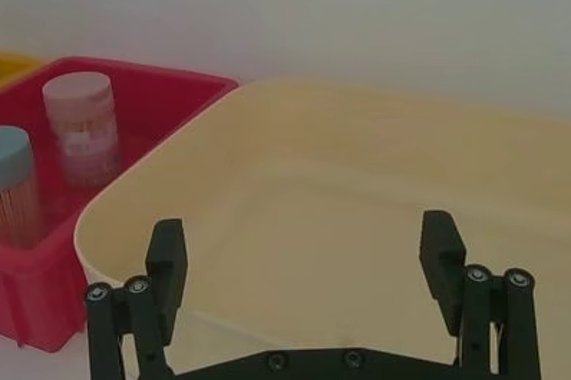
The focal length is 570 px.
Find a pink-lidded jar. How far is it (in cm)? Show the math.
Position in the image: (79, 99)
Opposite edges: (74, 74), (94, 185)
Apparent size = √((94 − 74)² + (185 − 74)²) = 113 px
Real size ≈ 8.8 cm
Distance from the camera = focal length × real size ÷ apparent size = 570 × 8.8 ÷ 113 = 44.4 cm
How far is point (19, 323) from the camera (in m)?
0.296
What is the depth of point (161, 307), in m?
0.148
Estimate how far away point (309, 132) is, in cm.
46.1
